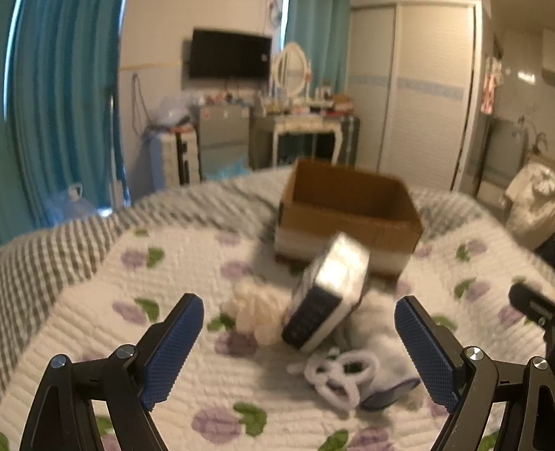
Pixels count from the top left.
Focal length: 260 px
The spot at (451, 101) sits 166.9 centimetres from the camera.
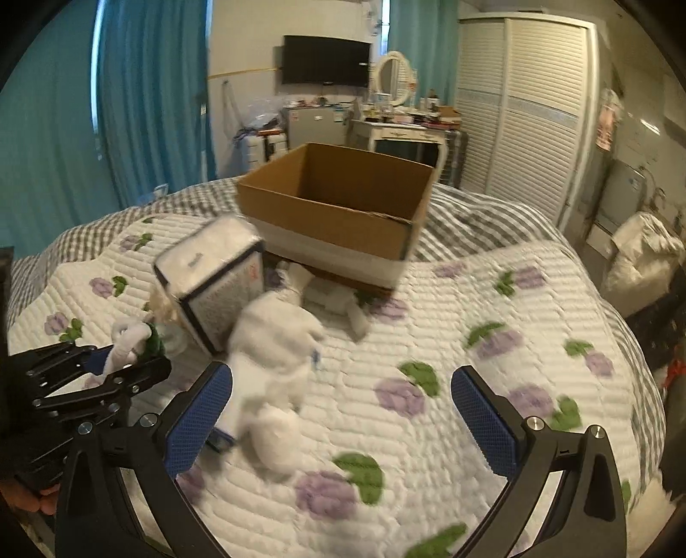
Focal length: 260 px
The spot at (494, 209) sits 36.6 centimetres from the camera.
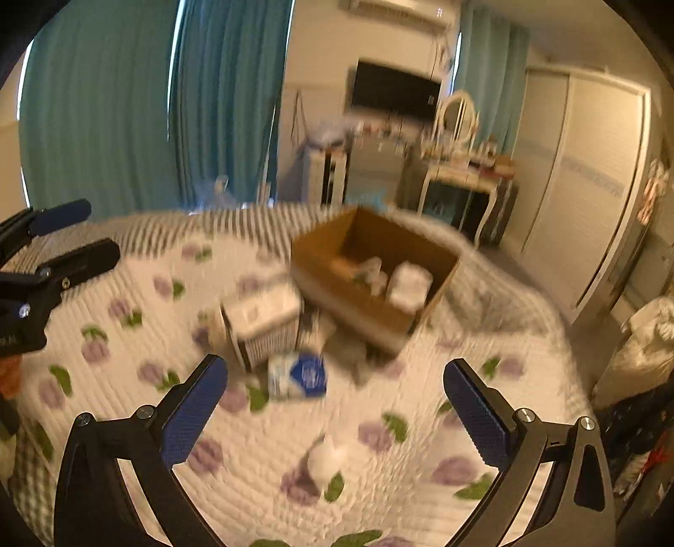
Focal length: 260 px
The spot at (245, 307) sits 25.6 centimetres from the camera.
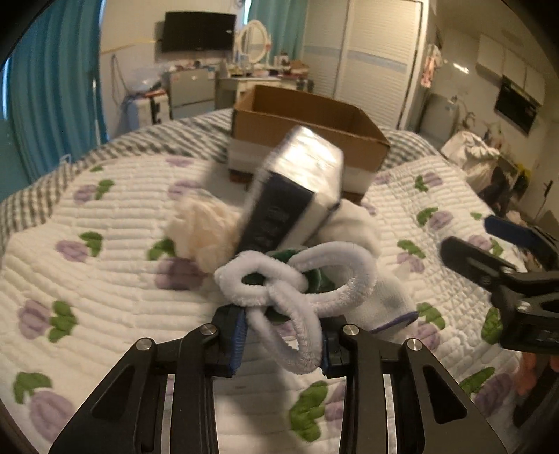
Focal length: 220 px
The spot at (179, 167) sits 28.4 centimetres from the camera.
